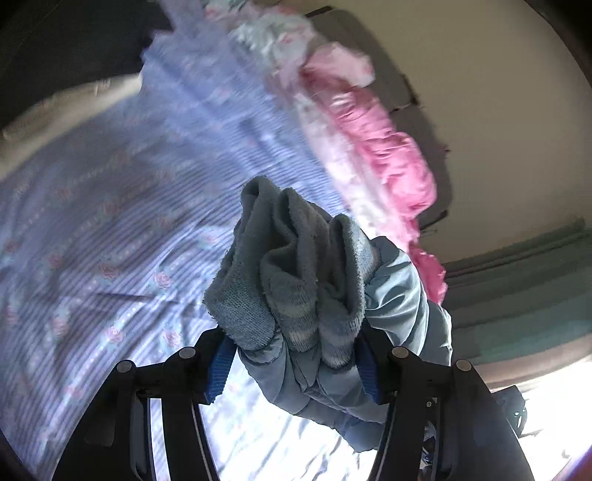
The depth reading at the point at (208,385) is 2.5 in.
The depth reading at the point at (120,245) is 7.3 in.
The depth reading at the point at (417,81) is 46.0 in.
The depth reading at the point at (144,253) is 8.1 in.
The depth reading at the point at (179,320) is 8.8 in.
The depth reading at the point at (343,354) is 3.5 in.
